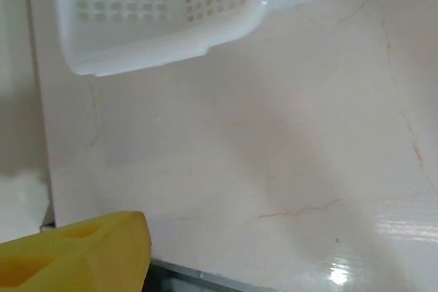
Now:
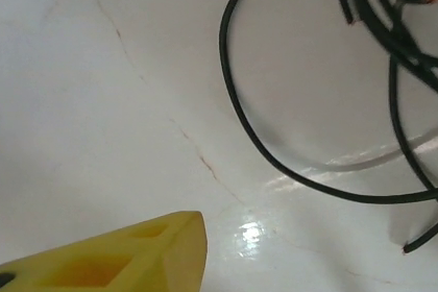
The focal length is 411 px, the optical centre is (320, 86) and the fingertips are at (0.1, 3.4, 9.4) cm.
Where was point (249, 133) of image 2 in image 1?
out of view
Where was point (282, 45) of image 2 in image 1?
out of view
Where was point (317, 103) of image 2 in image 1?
out of view
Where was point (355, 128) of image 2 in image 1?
out of view
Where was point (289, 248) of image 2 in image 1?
out of view
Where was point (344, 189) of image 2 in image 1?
out of view
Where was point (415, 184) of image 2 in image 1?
out of view
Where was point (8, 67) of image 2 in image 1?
[299, 48]
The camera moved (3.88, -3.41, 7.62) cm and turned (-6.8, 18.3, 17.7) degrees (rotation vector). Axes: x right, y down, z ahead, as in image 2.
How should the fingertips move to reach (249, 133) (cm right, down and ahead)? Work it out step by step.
In image 1: out of view, so can't triangulate
Depth by eye ~ 18.4 cm
Right of the camera = (x - centre x) * depth / focal length = (249 - 320) * 18.4 / 411 = -3.2 cm
Down from the camera = (y - centre y) * depth / focal length = (133 - 86) * 18.4 / 411 = 2.1 cm
From the fingertips = (right, down, depth) - fingertips = (-3.2, 2.1, 18.4) - (0.1, 3.4, 9.4) = (-3.3, -1.3, 9.0) cm
Between the fingers? no
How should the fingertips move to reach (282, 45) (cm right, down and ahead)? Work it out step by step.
In image 1: out of view, so can't triangulate
Depth by eye ~ 17.0 cm
Right of the camera = (x - centre x) * depth / focal length = (282 - 320) * 17.0 / 411 = -1.6 cm
Down from the camera = (y - centre y) * depth / focal length = (45 - 86) * 17.0 / 411 = -1.7 cm
From the fingertips = (right, down, depth) - fingertips = (-1.6, -1.7, 17.0) - (0.1, 3.4, 9.4) = (-1.7, -5.1, 7.6) cm
Between the fingers? no
